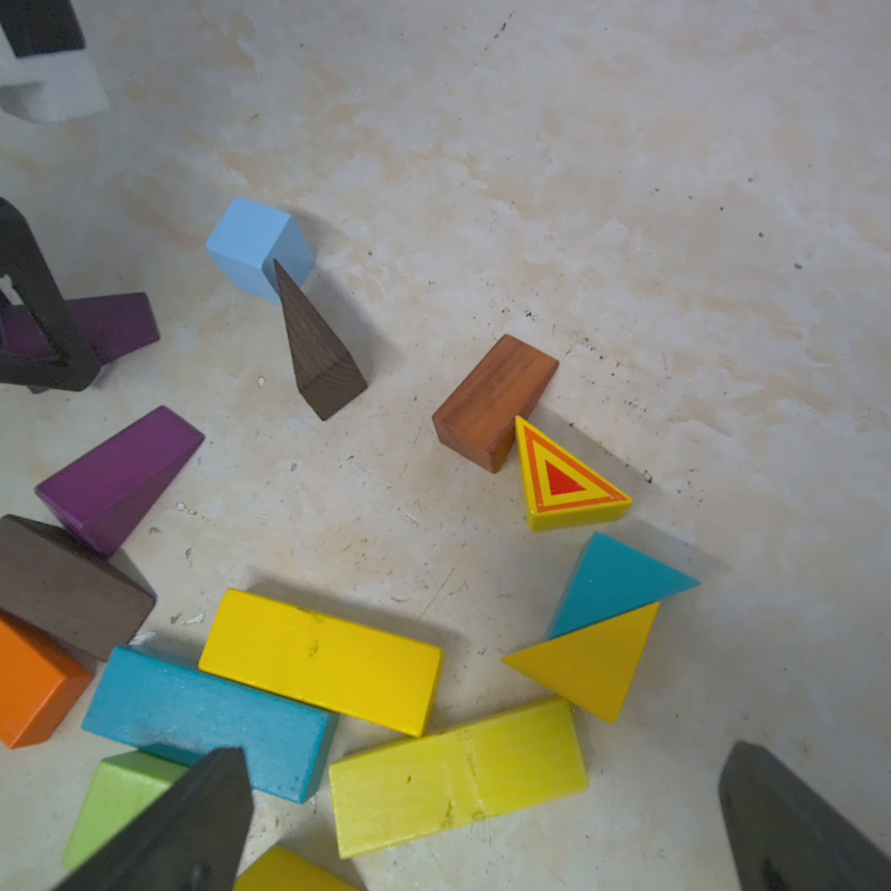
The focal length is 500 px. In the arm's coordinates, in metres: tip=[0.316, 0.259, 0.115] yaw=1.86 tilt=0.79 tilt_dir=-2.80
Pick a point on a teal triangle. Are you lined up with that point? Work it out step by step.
Teal triangle: at (621, 580)
Going straight down, the gripper lands at: (507, 709)
Offset right in the picture ≈ 0.041 m
Offset up in the picture ≈ 0.040 m
Picture right, in the arm's axes = (cos(yaw), sin(yaw)) = (cos(1.86), sin(1.86)) = (-0.285, 0.958)
Picture up, in the arm's axes = (-sin(yaw), cos(yaw)) = (-0.958, -0.285)
Move = offset right × picture right + offset up × picture up = 0.041 × (-0.285, 0.958) + 0.040 × (-0.958, -0.285) = (-0.050, 0.028) m
Target = tip + move = (0.316, 0.259) + (-0.050, 0.028) = (0.266, 0.287) m
Length of the move = √((-0.050)² + 0.028²) = 0.057 m
Lined up (within 0.02 m)? 0.057 ≥ 0.02, so no
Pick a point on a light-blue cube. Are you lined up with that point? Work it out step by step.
Light-blue cube: at (259, 236)
Going straight down, the gripper lands at: (507, 709)
Offset right in the picture ≈ -0.109 m
Offset up in the picture ≈ 0.182 m
Picture right, in the arm's axes = (cos(yaw), sin(yaw)) = (cos(1.86), sin(1.86)) = (-0.285, 0.958)
Picture up, in the arm's axes = (-sin(yaw), cos(yaw)) = (-0.958, -0.285)
Move = offset right × picture right + offset up × picture up = -0.109 × (-0.285, 0.958) + 0.182 × (-0.958, -0.285) = (-0.143, -0.156) m
Target = tip + move = (0.316, 0.259) + (-0.143, -0.156) = (0.173, 0.103) m
Length of the move = √((-0.143)² + (-0.156)²) = 0.212 m
Lined up (within 0.02 m)? 0.212 ≥ 0.02, so no
